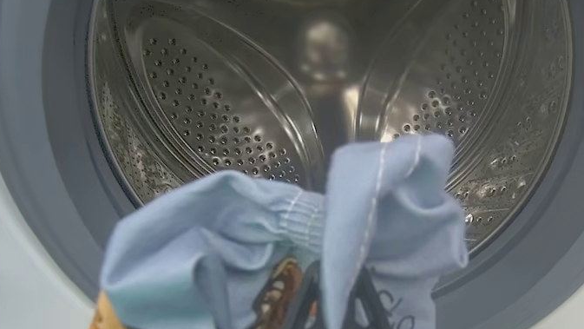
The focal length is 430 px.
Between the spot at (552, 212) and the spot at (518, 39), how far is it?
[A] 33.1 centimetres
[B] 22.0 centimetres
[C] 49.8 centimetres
A
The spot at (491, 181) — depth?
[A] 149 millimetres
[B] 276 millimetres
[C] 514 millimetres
C
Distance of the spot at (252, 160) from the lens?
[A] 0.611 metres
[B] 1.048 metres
A
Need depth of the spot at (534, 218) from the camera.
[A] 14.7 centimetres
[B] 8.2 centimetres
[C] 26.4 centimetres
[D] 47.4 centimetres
C
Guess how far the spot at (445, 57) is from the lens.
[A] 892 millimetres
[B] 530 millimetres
B
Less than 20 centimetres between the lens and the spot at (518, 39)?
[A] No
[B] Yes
A
